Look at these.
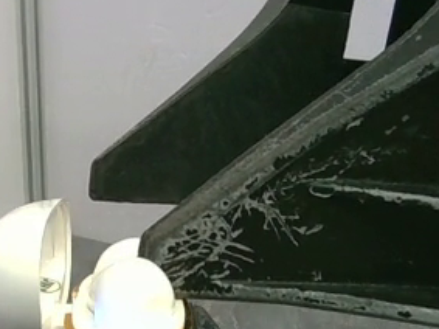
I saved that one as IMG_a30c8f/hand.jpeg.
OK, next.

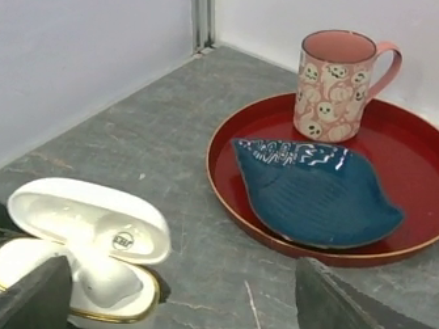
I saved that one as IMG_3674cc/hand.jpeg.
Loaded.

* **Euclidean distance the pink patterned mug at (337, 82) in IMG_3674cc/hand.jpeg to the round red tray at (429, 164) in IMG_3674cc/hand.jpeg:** 15.8 centimeters.
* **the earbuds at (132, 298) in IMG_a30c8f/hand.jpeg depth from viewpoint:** 10.3 centimeters.
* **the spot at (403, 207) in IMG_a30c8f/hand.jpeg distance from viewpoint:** 12.4 centimeters.
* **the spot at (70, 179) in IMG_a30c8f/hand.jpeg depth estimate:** 99.6 centimeters.
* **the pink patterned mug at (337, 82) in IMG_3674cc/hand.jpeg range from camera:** 61.0 centimeters.
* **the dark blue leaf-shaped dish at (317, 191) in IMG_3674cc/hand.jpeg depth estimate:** 57.7 centimeters.
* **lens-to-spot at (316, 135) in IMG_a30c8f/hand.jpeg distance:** 11.7 centimeters.
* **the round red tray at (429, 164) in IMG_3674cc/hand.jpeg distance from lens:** 64.5 centimeters.
